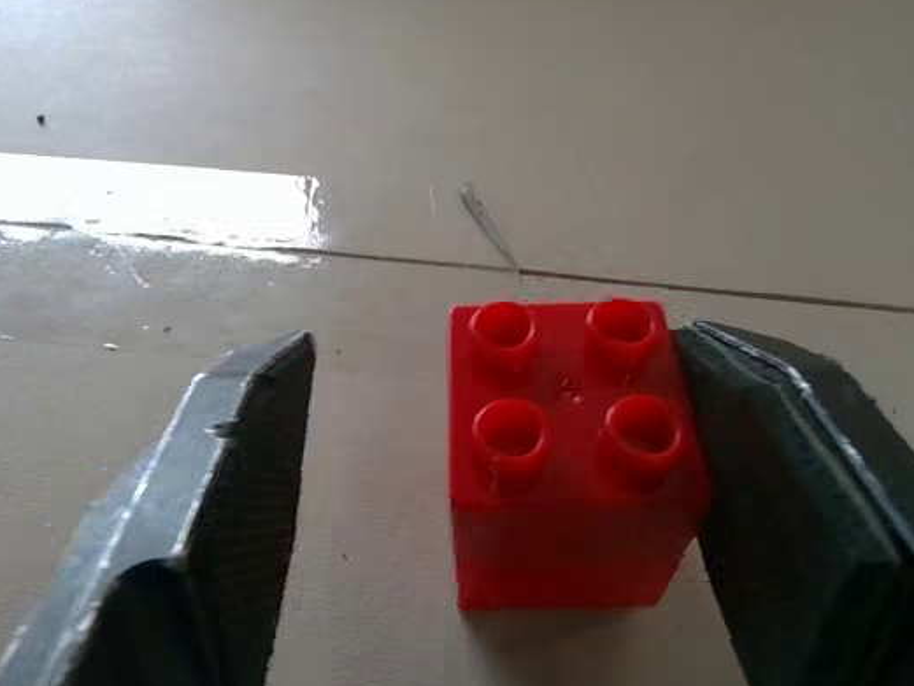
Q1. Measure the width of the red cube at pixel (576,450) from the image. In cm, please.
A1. Approximately 3.1 cm.

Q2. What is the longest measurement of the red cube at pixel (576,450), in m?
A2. 0.047 m or so.

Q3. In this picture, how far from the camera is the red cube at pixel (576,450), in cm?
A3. It's roughly 8.5 cm from the lens.

